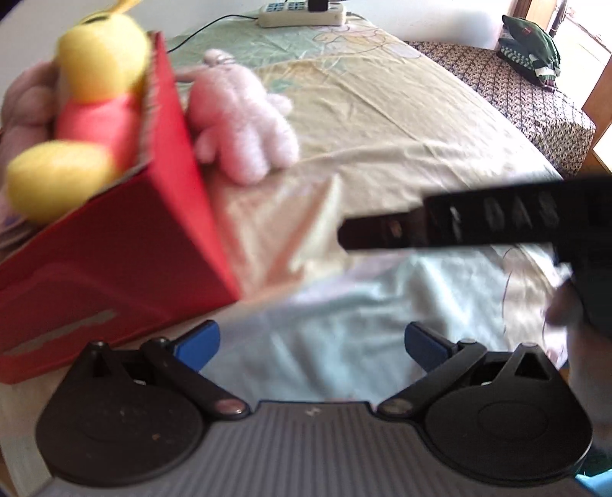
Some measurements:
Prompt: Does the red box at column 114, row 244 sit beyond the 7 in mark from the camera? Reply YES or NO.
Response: NO

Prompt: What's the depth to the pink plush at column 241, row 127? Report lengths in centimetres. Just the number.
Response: 20.1

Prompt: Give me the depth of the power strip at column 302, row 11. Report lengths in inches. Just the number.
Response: 14.9

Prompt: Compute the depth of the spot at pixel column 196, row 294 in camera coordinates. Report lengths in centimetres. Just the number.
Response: 14.7

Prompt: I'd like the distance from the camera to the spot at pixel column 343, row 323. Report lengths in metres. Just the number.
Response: 0.180

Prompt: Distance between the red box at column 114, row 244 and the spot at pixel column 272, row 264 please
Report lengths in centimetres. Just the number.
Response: 11.9

